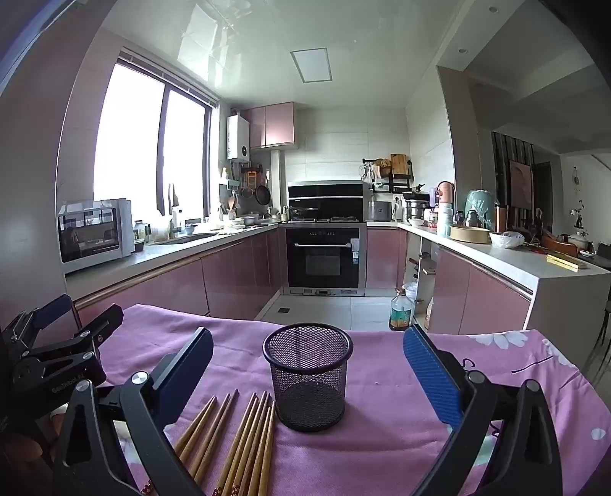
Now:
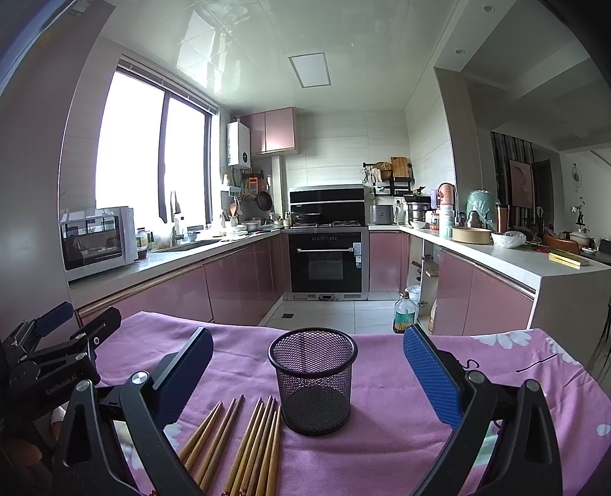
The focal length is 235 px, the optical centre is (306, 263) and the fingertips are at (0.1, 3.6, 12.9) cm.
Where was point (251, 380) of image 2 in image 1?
[246, 375]
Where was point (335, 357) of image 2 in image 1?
[331, 353]
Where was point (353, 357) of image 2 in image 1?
[348, 353]
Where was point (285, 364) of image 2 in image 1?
[279, 360]
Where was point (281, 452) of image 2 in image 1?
[274, 448]
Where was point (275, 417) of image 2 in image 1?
[269, 413]
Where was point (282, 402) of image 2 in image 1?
[276, 397]
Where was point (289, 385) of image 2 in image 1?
[283, 381]
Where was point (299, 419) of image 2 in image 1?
[294, 415]
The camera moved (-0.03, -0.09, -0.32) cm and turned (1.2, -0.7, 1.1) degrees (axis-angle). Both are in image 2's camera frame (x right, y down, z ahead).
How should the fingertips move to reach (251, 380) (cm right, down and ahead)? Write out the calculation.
In image 1: (246, 375)
Lens distortion: too large to triangulate
Depth: about 29.6 cm
Right of the camera: about -7.7 cm
Down from the camera: about 16.6 cm
From the fingertips = (right, down, depth) - fingertips = (-7.7, 16.6, 29.6) - (0.1, 3.6, 12.9) = (-7.8, 13.0, 16.7) cm
Between the fingers? no
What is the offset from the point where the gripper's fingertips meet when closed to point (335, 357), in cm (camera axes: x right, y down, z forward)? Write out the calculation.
In image 1: (331, 353)
Lens distortion: small
Corrected for the turn = (331, 353) rotated by (-1.2, 0.7, -1.1) degrees = (336, 358)
Shift in x = 336 - 335 = 1 px, too small to triangulate
Depth: about 23.6 cm
Right of the camera: about 3.2 cm
Down from the camera: about 10.0 cm
From the fingertips = (right, down, depth) - fingertips = (3.2, 10.0, 23.6) - (0.1, 3.6, 12.9) = (3.1, 6.4, 10.7) cm
Between the fingers? no
